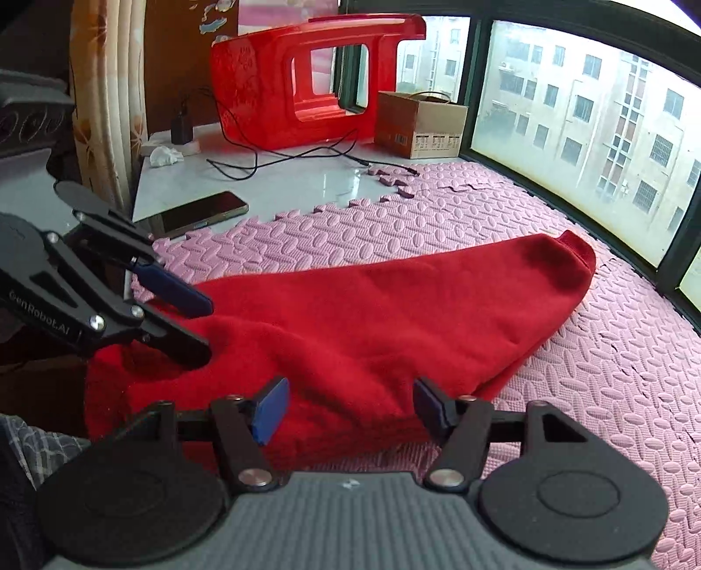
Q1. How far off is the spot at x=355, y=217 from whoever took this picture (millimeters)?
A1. 423 millimeters

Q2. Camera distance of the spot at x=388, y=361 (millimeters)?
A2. 202 millimeters

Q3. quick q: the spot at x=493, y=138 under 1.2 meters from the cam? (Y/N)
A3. Y

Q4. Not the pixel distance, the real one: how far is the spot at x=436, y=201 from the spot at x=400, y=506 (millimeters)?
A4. 505 millimeters

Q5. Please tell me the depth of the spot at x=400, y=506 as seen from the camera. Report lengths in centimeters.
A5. 5 centimeters

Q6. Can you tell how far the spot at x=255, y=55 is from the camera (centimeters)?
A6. 49 centimeters

